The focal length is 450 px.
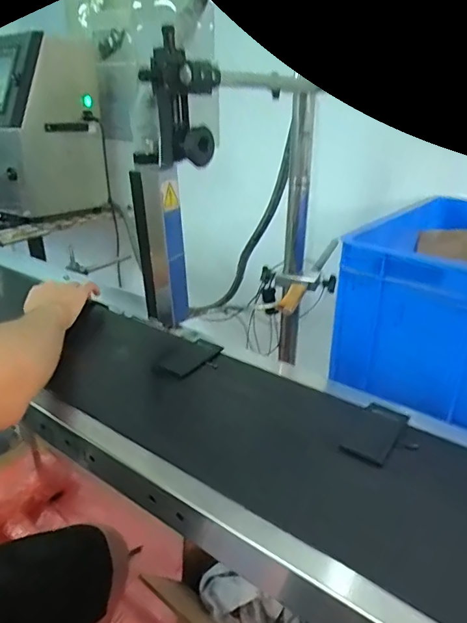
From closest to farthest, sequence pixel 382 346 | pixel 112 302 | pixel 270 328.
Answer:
pixel 382 346, pixel 112 302, pixel 270 328

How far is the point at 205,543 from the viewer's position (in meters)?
0.743

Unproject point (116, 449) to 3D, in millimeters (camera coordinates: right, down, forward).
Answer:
(-181, 212, 698)

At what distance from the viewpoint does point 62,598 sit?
0.562m

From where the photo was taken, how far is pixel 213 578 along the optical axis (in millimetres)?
738

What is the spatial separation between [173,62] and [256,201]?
1.110 metres

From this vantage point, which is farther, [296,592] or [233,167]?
[233,167]

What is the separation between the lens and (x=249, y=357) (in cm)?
93.7

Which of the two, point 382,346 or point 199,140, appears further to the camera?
point 382,346

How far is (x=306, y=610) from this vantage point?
723 mm

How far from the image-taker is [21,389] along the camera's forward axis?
0.377 meters

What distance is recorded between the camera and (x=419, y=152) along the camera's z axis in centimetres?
101.4

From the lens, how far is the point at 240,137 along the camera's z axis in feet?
4.655

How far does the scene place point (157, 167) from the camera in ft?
1.787

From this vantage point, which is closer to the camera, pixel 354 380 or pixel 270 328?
pixel 354 380

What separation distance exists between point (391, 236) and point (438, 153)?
34.6 cm

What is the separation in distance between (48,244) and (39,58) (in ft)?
1.955

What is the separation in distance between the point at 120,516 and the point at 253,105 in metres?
1.253

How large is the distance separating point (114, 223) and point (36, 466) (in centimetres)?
87.8

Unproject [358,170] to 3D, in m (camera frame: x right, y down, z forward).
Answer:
(0.275, -0.311, 1.001)

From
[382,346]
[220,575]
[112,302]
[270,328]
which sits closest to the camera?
[382,346]

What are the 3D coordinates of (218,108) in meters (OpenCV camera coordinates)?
(-0.043, -0.594, 1.326)

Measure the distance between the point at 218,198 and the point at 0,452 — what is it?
3.624 feet
